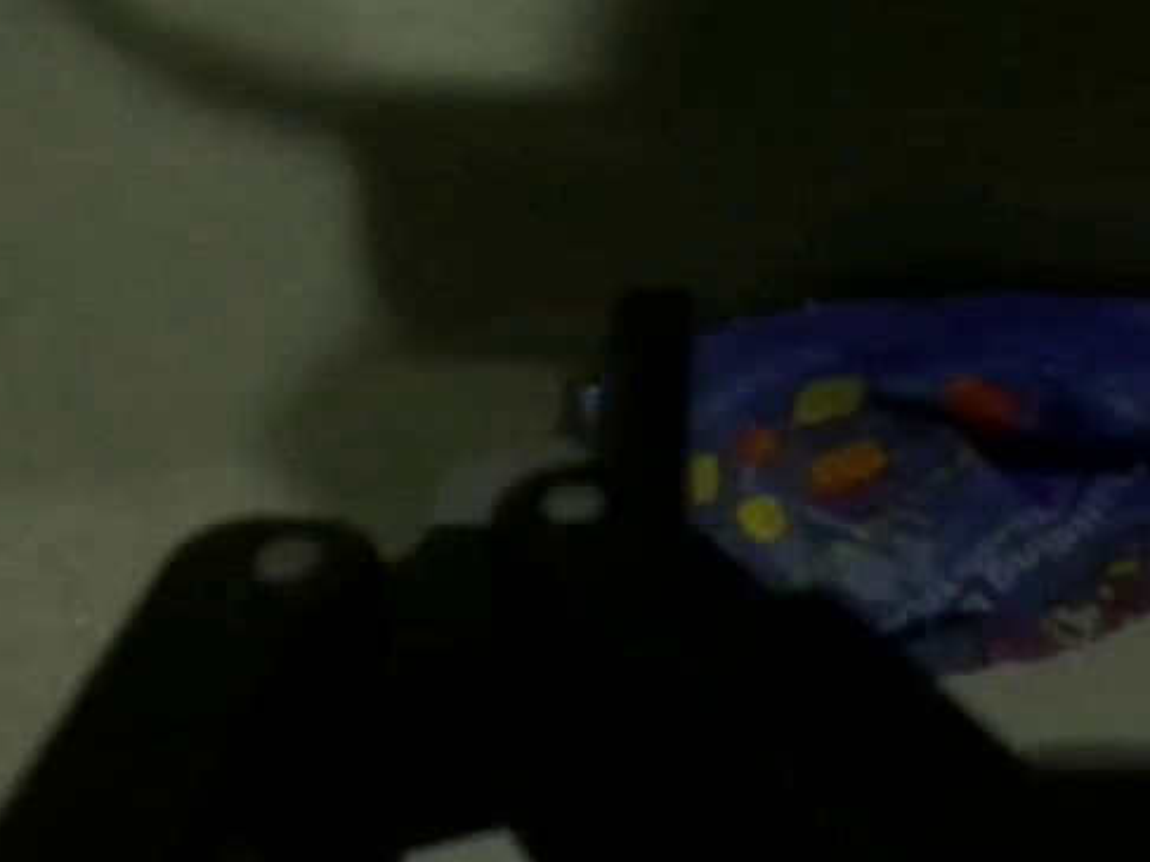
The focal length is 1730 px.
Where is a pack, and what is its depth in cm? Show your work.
Pixel: (981, 490)
Edges: (999, 290), (1009, 663)
Size in pixels = sqrt((1009 - 999)^2 + (663 - 290)^2) = 373 px
True size: about 4.0 cm
Distance = focal length * true size / size in pixels = 1730 * 4.0 / 373 = 18.6 cm
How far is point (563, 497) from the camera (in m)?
0.12
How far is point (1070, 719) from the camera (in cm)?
23.4
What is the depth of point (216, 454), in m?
0.21
